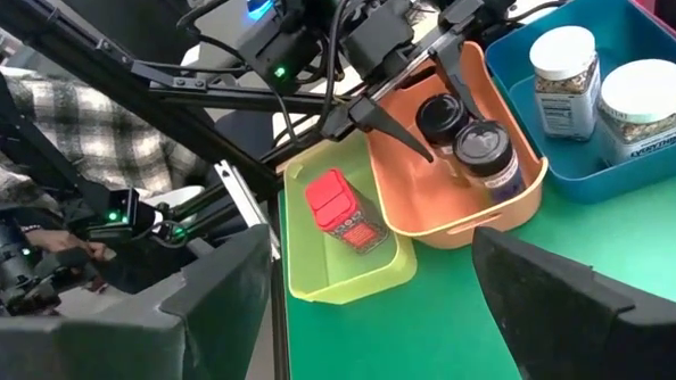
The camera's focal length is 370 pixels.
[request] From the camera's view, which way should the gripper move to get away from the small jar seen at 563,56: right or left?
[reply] left
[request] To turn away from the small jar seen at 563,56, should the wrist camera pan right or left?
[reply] left
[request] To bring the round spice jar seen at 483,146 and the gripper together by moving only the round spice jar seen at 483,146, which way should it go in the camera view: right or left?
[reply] left
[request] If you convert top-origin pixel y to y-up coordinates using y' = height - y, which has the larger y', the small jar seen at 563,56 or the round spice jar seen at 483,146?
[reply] the small jar
